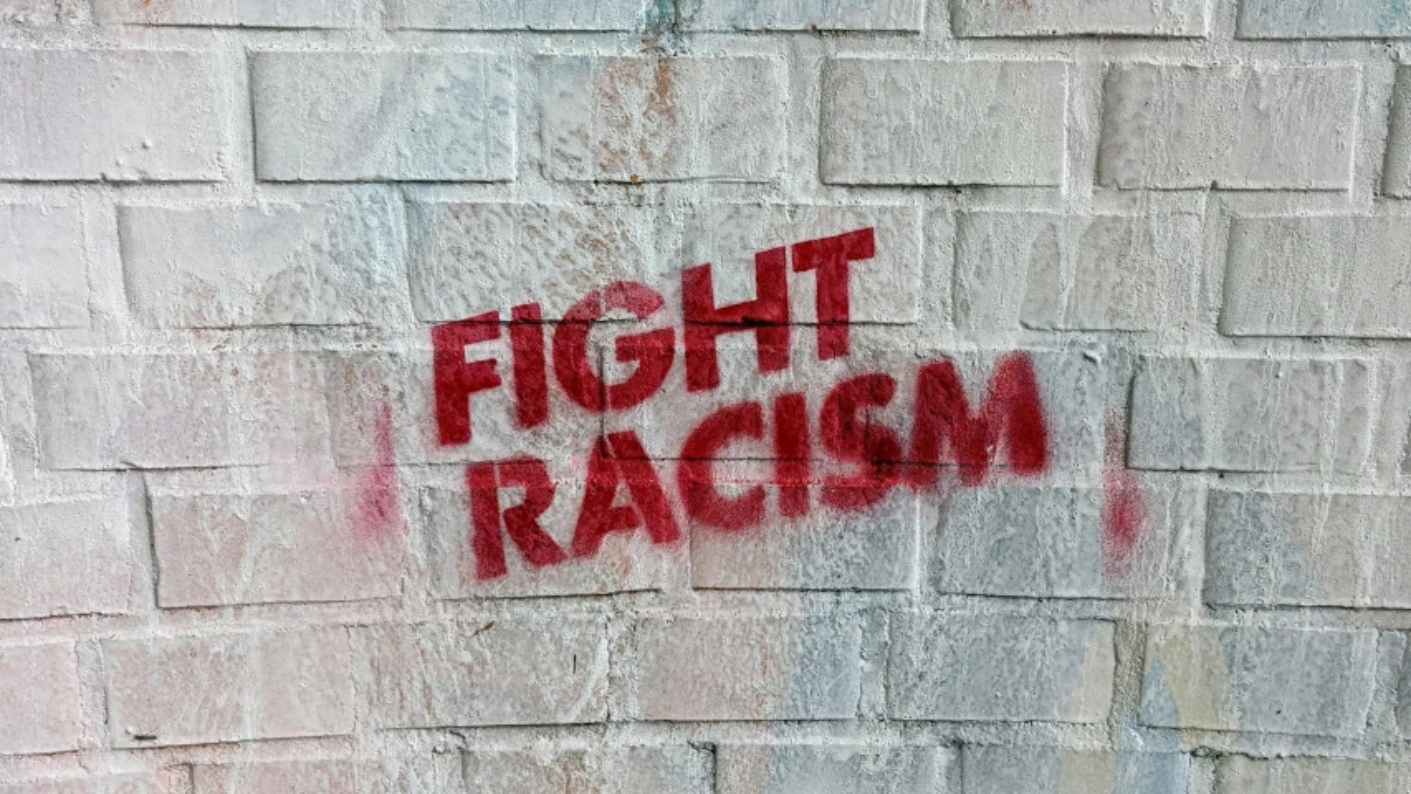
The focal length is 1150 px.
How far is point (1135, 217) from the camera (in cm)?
100.5
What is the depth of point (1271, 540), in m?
1.04
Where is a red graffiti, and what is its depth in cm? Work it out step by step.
Location: (774, 427)
Edges: (437, 422), (1037, 397)
Size in pixels = √((1037 - 437)² + (422 - 397)²) = 601 px
True size ≈ 54.0 cm
Distance from the camera = focal length × true size / size in pixels = 1150 × 54.0 / 601 = 103.3 cm
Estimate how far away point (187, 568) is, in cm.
102.9
